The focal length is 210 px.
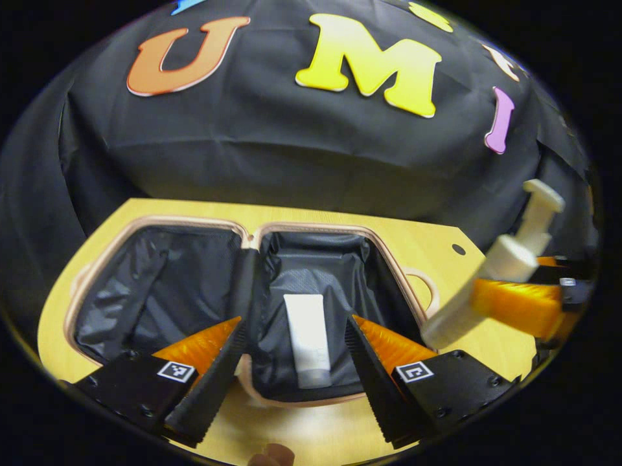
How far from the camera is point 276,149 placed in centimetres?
36.3

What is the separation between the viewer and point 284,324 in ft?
0.777

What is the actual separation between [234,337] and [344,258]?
0.294m

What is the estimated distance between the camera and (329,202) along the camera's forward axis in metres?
0.470

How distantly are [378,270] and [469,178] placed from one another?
42.9 cm

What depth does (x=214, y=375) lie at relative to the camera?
66mm

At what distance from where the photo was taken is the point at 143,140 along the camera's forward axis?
292mm

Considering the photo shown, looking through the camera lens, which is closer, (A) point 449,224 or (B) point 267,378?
(B) point 267,378

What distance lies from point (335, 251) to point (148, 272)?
31.1 centimetres

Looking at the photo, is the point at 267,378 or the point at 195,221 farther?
the point at 195,221

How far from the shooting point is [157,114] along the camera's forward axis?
26.8 centimetres

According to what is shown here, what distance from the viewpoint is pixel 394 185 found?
1.452 ft

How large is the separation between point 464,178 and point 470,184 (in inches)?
1.53

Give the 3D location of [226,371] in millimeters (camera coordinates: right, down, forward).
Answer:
(-45, 86, 81)

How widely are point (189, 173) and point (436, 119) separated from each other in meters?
0.566

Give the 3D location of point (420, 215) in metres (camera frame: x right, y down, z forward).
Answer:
(0.316, -0.056, 0.530)

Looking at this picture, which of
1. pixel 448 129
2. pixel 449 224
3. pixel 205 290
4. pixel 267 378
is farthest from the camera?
pixel 449 224

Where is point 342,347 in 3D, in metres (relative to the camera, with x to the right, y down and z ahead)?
(0.042, 0.167, 0.224)

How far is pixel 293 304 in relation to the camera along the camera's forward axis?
0.835 feet

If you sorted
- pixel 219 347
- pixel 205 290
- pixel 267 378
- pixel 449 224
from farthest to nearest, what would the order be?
1. pixel 449 224
2. pixel 205 290
3. pixel 267 378
4. pixel 219 347

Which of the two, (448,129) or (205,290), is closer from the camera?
(205,290)

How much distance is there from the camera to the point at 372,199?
18.63 inches

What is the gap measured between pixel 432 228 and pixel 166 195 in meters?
0.733
